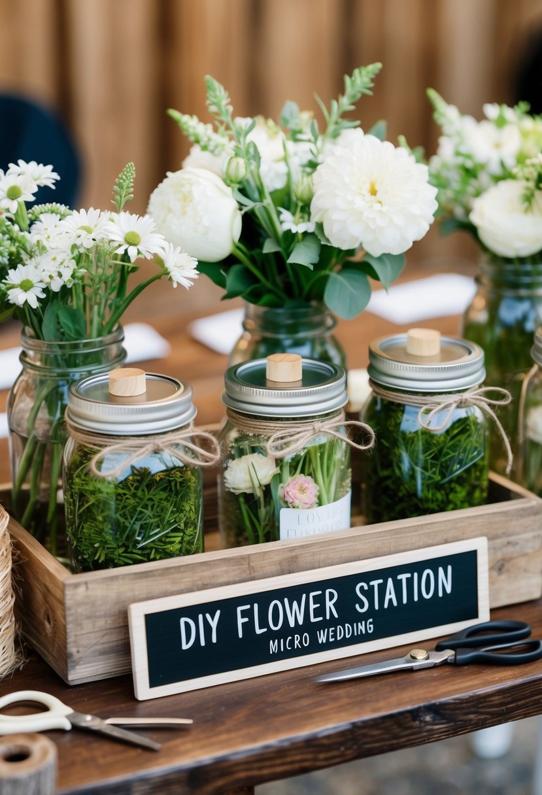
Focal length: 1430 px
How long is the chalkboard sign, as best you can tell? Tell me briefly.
Best guess, 0.248 meters.
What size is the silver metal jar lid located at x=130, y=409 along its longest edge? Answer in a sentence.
I'd say 0.084 meters.
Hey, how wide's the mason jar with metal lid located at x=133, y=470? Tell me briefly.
Best guess: 0.102 meters.
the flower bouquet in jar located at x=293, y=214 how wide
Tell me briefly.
0.181 meters
